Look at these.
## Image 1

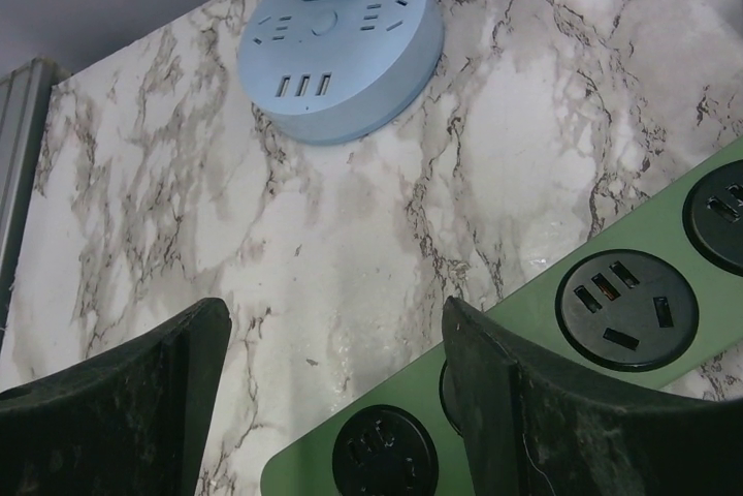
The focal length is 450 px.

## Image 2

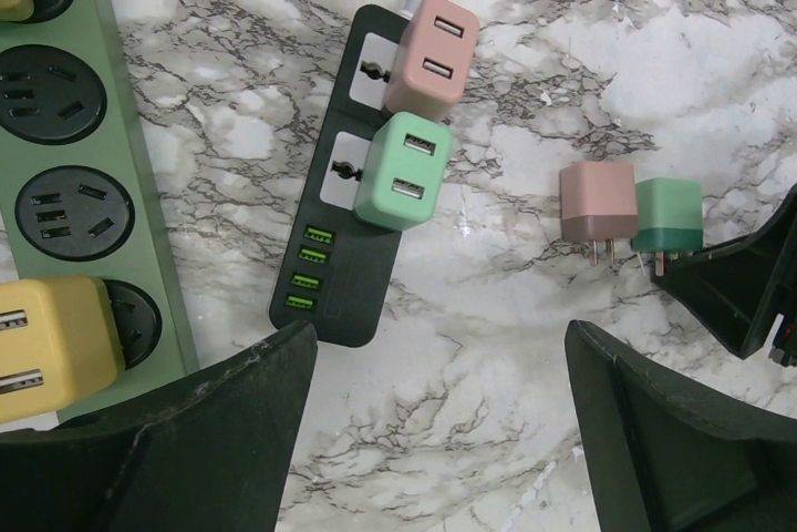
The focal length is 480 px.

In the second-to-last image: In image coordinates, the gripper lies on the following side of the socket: left.
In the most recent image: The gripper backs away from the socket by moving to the right.
